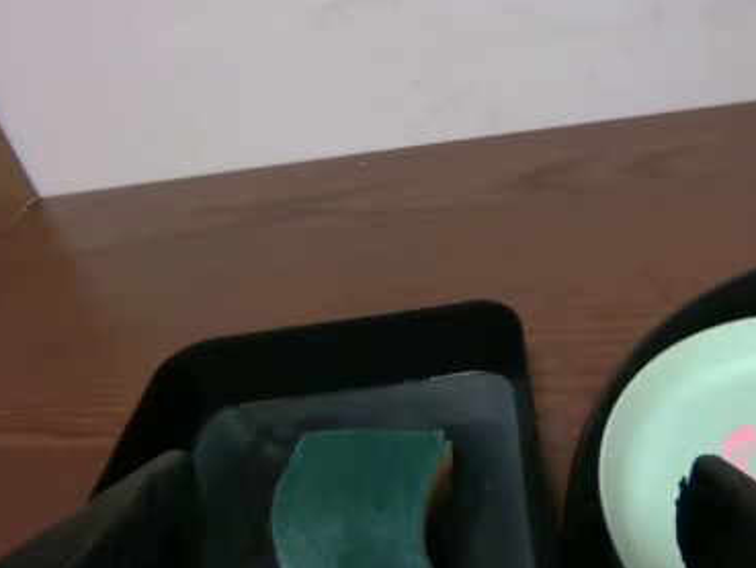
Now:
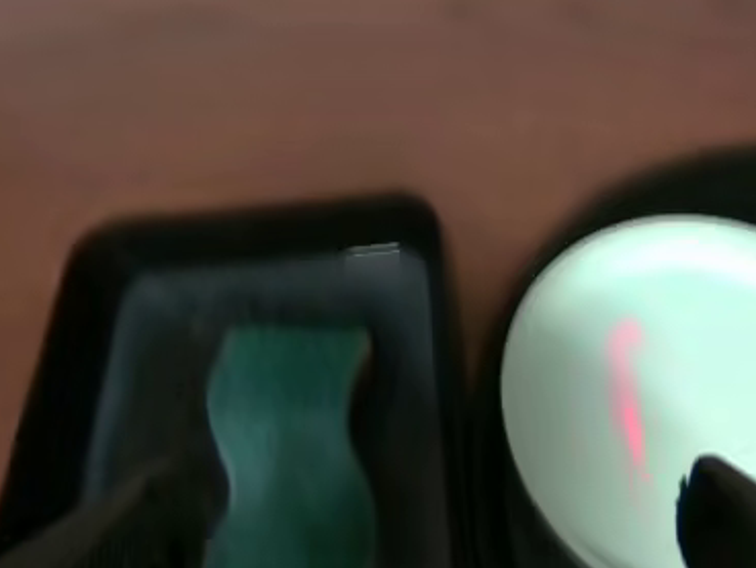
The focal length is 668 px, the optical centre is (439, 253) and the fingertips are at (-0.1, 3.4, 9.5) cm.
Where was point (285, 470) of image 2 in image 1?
out of view
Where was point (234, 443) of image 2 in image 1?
[296, 554]
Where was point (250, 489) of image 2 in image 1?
out of view
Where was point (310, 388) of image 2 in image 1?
[382, 488]
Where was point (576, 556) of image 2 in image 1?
out of view
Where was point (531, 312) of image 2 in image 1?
[626, 414]
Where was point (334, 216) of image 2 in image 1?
[412, 320]
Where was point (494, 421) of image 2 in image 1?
[594, 522]
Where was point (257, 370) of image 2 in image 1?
[324, 470]
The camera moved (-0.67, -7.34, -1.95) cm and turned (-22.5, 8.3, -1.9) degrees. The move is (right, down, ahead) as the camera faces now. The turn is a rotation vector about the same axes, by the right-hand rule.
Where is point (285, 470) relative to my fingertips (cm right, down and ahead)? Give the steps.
In image 1: out of view, so can't triangulate
Depth ≈ 27.2 cm
Right of the camera = (x − centre x) × depth / focal length = (285 − 439) × 27.2 / 668 = -6.3 cm
Down from the camera = (y − centre y) × depth / focal length = (470 − 253) × 27.2 / 668 = 8.8 cm
Offset = (right, down, depth) − fingertips = (-6.3, 8.8, 27.2) − (-0.1, 3.4, 9.5) = (-6.2, 5.4, 17.7) cm
Between the fingers? no
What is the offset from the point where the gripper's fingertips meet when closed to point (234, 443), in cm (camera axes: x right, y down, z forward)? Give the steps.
In image 1: (296, 554)
Lens distortion: small
Corrected for the turn = (296, 554) rotated by (22.5, -8.3, 1.9) degrees = (202, 273)
Disparity in y = 273 − 443 = -170 px
Pixels from centre = 273 − 253 = 20 px
Depth = (focal length × move down − pixels from centre × move ahead) / disparity = (668 × (-7.34) − 20 × (-1.95)) / (-170) = (-4903.12 − (-39)) / (-170) = -4864.12 / (-170) = 28.6 cm
Right of the camera = (x − centre x) × depth / focal length = (234 − 439) × 28.6 / 668 = -8.8 cm
Down from the camera = (y − centre y) × depth / focal length = (443 − 253) × 28.6 / 668 = 8.1 cm
Offset = (right, down, depth) − fingertips = (-8.8, 8.1, 28.6) − (-0.1, 3.4, 9.5) = (-8.7, 4.7, 19.1) cm
Between the fingers? no
